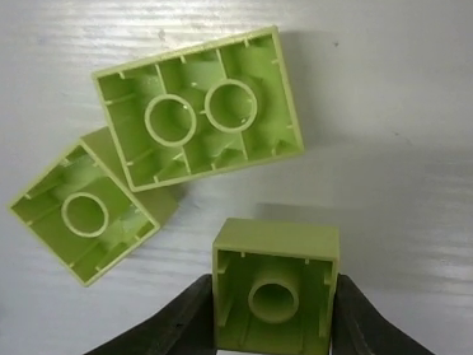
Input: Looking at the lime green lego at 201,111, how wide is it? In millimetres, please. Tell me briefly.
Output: The lime green lego at 201,111: about 31 mm.
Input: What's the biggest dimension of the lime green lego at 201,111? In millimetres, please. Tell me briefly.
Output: Somewhere around 46 mm.
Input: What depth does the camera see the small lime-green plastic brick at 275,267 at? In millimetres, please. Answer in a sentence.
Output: It's 140 mm away.
